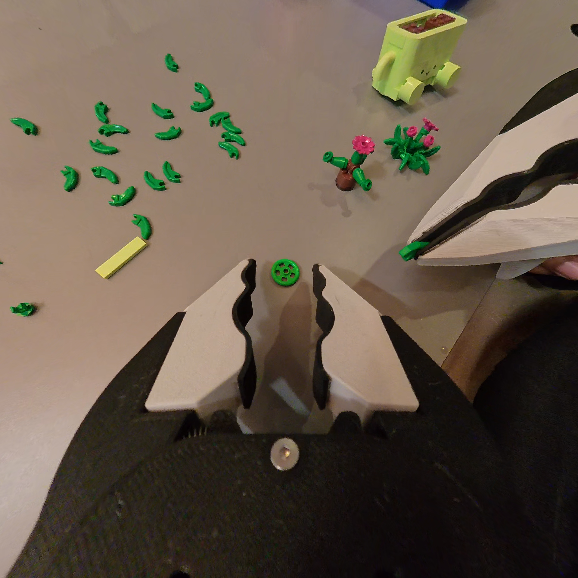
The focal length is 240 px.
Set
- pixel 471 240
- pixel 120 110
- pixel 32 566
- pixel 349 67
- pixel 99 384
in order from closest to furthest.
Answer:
1. pixel 32 566
2. pixel 471 240
3. pixel 99 384
4. pixel 120 110
5. pixel 349 67

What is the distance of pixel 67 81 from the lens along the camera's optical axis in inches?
7.44

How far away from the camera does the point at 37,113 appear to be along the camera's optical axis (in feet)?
0.583

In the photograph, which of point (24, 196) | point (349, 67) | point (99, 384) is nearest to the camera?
point (99, 384)

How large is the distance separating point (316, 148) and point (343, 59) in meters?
0.117

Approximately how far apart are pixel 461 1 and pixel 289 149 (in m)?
0.324

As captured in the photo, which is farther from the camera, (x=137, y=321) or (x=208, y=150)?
(x=208, y=150)

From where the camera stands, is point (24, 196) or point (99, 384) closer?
point (99, 384)

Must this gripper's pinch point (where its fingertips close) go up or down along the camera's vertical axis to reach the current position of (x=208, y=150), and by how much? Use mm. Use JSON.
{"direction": "up", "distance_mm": 92}

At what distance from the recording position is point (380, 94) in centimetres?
22.8

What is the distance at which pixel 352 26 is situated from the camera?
0.252m

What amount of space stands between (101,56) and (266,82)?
136 millimetres

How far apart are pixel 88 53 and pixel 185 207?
168 millimetres

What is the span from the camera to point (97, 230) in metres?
0.158

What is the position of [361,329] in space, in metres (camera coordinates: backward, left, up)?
(-0.087, -0.026, -0.015)

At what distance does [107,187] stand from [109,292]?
0.252ft

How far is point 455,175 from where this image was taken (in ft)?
0.686

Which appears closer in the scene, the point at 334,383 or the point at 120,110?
the point at 334,383

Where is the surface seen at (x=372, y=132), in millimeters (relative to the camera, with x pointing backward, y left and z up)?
(-213, -73, 137)

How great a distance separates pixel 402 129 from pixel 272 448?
0.870 feet

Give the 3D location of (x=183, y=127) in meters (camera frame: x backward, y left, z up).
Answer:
(-0.190, 0.083, 0.126)

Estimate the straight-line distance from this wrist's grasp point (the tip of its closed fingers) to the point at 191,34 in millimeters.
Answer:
244

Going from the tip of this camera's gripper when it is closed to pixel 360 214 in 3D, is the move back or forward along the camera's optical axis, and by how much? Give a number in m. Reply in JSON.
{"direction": "forward", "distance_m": 0.034}

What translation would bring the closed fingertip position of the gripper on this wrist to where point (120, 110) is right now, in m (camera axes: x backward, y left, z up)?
(-0.035, 0.130, 0.123)

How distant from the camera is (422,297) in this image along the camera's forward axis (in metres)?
0.173

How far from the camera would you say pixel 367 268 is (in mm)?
174

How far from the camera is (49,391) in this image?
5.09 inches
